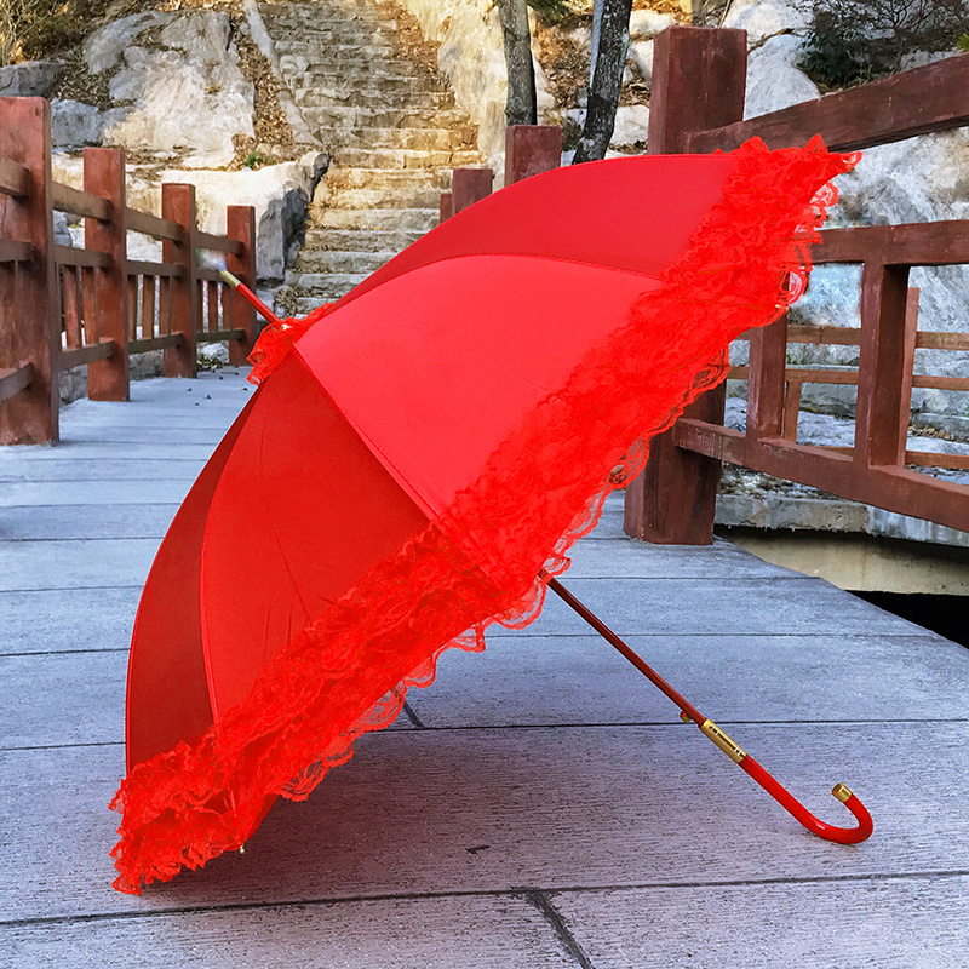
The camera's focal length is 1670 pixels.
Would you say the red umbrella is wider than 40 centimetres? (Y/N)
Answer:
Y
I want the one farther from the camera, the red umbrella or the umbrella shaft.
Answer:
the umbrella shaft
how far between the umbrella shaft located at (626,651) and the red umbrella located at (434,468)
Answer:
49 centimetres
